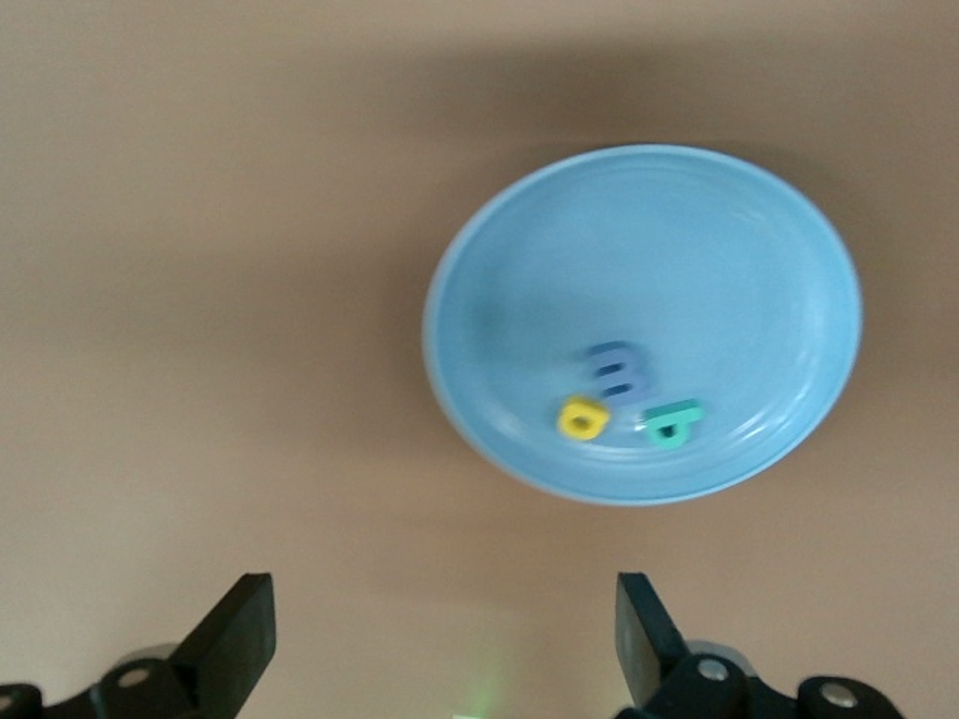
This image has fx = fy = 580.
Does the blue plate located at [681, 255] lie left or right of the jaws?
Right.

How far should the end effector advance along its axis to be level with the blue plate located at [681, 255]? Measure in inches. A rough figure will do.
4 inches.

